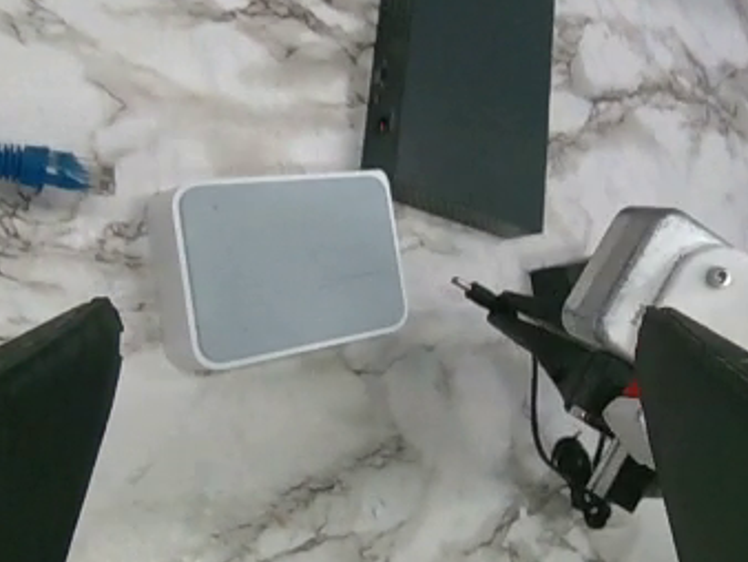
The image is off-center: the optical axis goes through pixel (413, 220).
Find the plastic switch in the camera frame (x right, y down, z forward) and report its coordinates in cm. (-4.9, 1.9, 33.8)
